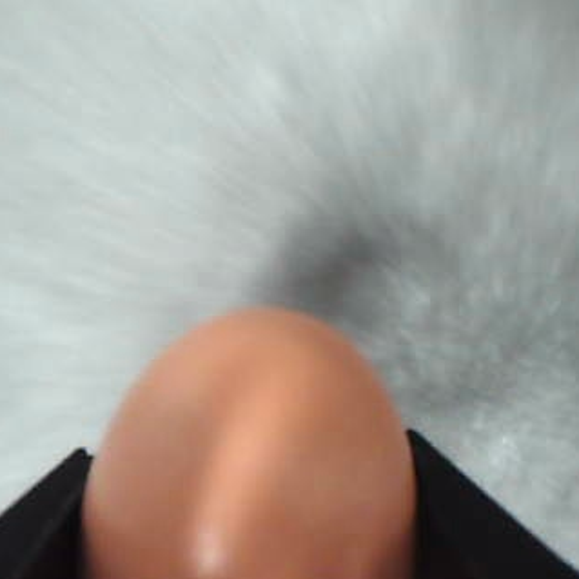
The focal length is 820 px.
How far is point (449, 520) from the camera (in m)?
0.092
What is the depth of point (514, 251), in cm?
14.7
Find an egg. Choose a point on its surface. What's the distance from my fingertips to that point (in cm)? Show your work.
Where the fingertips would meet: pixel (247, 466), depth ≈ 12.3 cm
Egg: pixel (249, 503), depth ≈ 8.2 cm
Ahead = object depth - fingertip depth = 8.2 - 12.3 = -4.1 cm
Right of the fingertips ≈ 0.0 cm
Down from the fingertips ≈ -0.6 cm
Total distance = √(ahead² + right² + down²) = √((-4.1)² + 0.0² + (-0.6)²) = 4.1 cm
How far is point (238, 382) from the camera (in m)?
0.092
